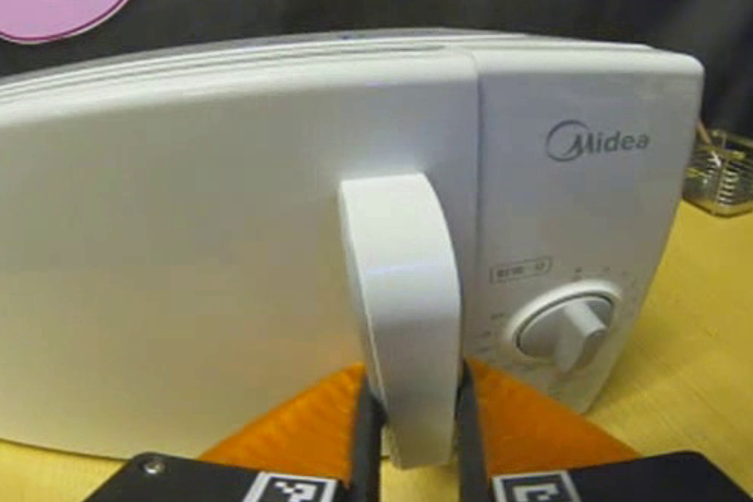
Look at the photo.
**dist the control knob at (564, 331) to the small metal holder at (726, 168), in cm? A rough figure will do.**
46 centimeters

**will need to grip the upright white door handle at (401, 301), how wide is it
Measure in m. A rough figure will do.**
0.02 meters

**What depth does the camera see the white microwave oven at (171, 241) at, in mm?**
118 millimeters

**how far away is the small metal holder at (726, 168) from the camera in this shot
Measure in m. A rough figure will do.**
0.48 meters

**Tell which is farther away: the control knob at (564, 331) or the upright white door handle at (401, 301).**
the control knob

